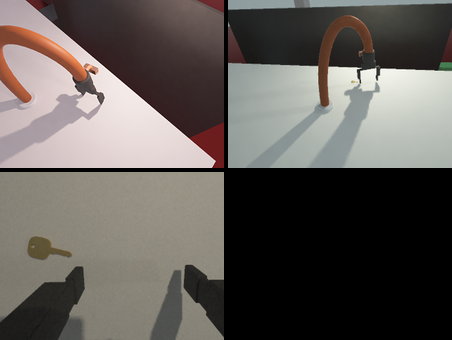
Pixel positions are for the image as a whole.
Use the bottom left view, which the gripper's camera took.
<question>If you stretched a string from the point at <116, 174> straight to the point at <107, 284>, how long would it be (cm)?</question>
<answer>11.3 centimeters</answer>
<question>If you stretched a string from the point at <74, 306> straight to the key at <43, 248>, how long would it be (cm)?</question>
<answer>6.9 centimeters</answer>
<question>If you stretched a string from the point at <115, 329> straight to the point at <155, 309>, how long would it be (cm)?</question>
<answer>5.0 centimeters</answer>
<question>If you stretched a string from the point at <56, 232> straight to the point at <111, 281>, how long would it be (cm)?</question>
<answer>7.7 centimeters</answer>
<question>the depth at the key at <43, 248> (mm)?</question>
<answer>172 millimeters</answer>
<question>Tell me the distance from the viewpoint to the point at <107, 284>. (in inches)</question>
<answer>7.1 inches</answer>
